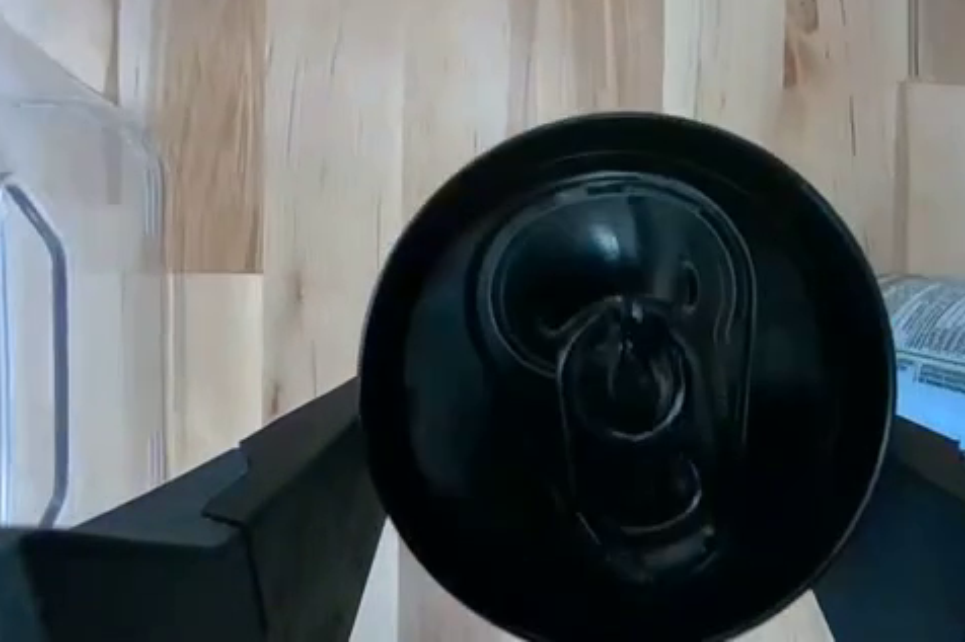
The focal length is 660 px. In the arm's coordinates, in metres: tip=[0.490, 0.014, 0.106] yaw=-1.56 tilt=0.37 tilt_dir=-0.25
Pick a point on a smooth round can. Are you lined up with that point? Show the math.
Smooth round can: at (629, 377)
Going straight down, the gripper lands at: (588, 398)
Offset right in the image ≈ 0.001 m
Offset up in the image ≈ 0.006 m
Image right, in the arm's axes = (cos(yaw), sin(yaw)) = (cos(-1.56), sin(-1.56)) = (0.011, -1.000)
Image up, in the arm's axes = (-sin(yaw), cos(yaw)) = (1.000, 0.011)
Move = offset right × image right + offset up × image up = 0.001 × (0.011, -1.000) + 0.006 × (1.000, 0.011) = (0.006, -0.001) m
New position = tip + move = (0.490, 0.014) + (0.006, -0.001) = (0.496, 0.013) m
Distance to move = √(0.006² + (-0.001)²) = 0.006 m
Lined up (within 0.02 m)? 0.006 < 0.02, so yes
